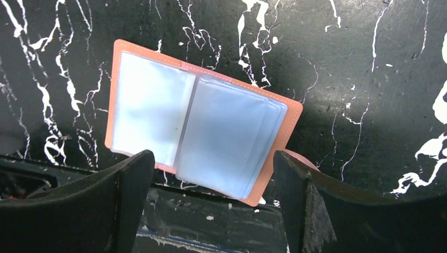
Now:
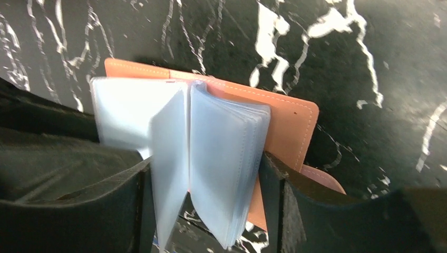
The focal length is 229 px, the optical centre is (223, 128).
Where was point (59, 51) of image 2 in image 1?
[17, 35]
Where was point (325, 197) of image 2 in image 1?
on the gripper
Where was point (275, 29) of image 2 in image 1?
out of view
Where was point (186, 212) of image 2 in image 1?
[181, 183]
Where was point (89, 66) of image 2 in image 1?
[59, 45]
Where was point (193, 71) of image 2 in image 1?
[182, 27]
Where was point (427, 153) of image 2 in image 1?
[376, 55]
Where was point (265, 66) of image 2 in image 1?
[249, 10]
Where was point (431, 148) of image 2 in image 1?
[378, 51]
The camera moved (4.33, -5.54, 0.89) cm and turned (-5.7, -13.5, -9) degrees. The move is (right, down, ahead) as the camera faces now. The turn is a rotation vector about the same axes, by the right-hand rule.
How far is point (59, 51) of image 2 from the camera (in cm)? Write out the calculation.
In image 1: (17, 35)
Lens distortion: small
Corrected for the turn = (17, 35) rotated by (5.7, 13.5, 9) degrees = (108, 0)
Disparity in y = 0 − 51 = -51 px
Pixels from centre = 0 − 128 = -128 px
Depth = (focal length × move down − pixels from centre × move ahead) / disparity = (229 × (-5.54) − (-128) × 0.89) / (-51) = (-1268.66 − (-113.92)) / (-51) = -1154.74 / (-51) = 22.6 cm
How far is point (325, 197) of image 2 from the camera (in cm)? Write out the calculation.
In image 1: it moves with the camera, so can't triangulate
Estimated depth ≈ 7.0 cm
